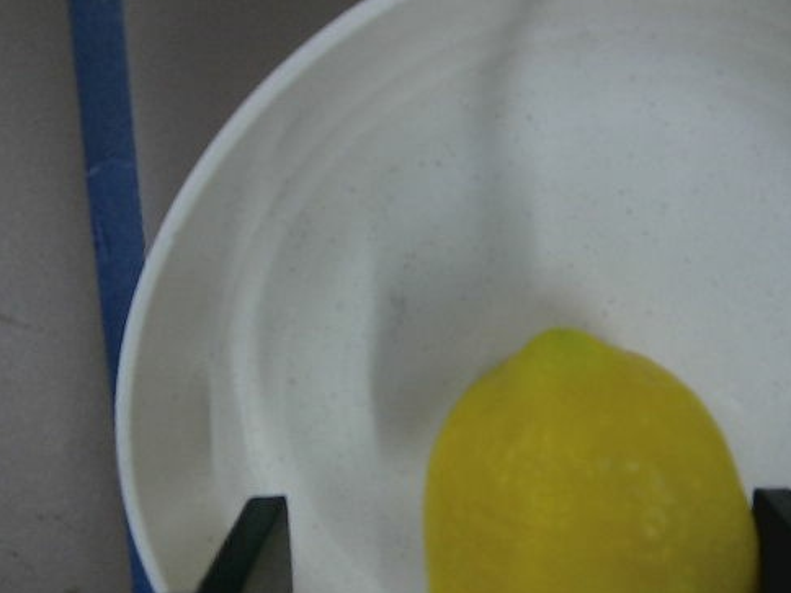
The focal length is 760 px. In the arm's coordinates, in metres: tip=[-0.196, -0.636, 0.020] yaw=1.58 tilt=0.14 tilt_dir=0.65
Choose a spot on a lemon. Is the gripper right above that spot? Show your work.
Lemon: at (587, 497)
Where the gripper would land: (504, 471)
Error right in the picture ≈ 0.007 m
Error up in the picture ≈ 0.023 m (measured in the arm's xy plane; from this camera angle, the point appears below the landing spot)
Picture right, in the arm's axes = (cos(yaw), sin(yaw)) = (cos(1.58), sin(1.58)) = (-0.009, 1.000)
Picture up, in the arm's axes = (-sin(yaw), cos(yaw)) = (-1.000, -0.009)
Move = error right × picture right + error up × picture up = 0.007 × (-0.009, 1.000) + 0.023 × (-1.000, -0.009) = (-0.023, 0.007) m
New position = tip + move = (-0.196, -0.636) + (-0.023, 0.007) = (-0.219, -0.629) m
Distance to move = √((-0.023)² + 0.007²) = 0.024 m
Lined up (within 0.02 m)? 0.024 ≥ 0.02, so no
